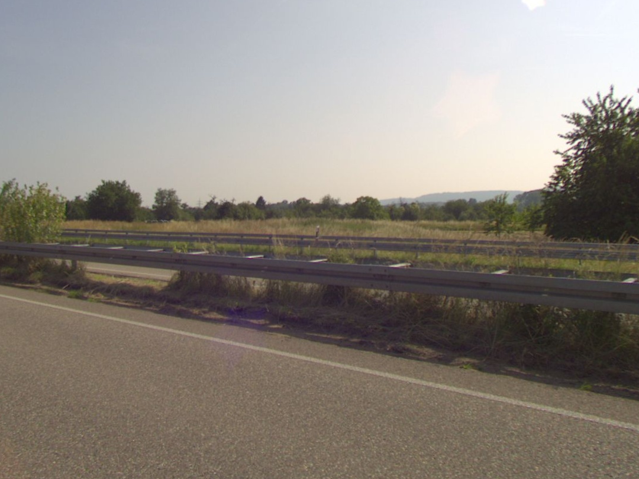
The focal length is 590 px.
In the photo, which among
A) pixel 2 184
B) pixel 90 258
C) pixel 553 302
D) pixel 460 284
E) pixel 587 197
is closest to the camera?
pixel 553 302

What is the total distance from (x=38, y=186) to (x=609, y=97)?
123 feet

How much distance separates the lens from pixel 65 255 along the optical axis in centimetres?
1223

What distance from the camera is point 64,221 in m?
13.6

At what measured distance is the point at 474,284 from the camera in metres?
6.77

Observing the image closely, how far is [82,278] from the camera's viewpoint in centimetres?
1207

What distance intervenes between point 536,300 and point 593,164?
32.4 meters

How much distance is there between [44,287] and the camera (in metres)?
12.0

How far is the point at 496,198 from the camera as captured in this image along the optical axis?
171ft

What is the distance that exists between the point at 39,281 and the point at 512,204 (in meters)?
44.7

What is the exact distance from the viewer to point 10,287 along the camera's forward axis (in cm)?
1185

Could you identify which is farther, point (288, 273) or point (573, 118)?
point (573, 118)

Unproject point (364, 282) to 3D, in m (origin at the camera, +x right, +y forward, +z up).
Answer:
(0.54, 7.50, -0.51)

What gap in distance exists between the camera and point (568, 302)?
611cm

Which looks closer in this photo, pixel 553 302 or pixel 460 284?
pixel 553 302

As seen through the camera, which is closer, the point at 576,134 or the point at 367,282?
the point at 367,282

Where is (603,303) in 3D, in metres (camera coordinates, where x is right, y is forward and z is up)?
(2.72, 5.93, -0.58)

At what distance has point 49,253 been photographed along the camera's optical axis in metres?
12.7

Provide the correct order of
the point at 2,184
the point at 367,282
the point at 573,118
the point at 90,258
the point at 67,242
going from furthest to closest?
1. the point at 573,118
2. the point at 2,184
3. the point at 67,242
4. the point at 90,258
5. the point at 367,282

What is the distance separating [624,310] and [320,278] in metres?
3.57

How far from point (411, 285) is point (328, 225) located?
48.6m

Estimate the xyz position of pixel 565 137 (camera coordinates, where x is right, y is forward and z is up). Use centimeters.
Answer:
(1710, 4204, 697)

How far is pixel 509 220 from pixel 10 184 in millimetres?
44029
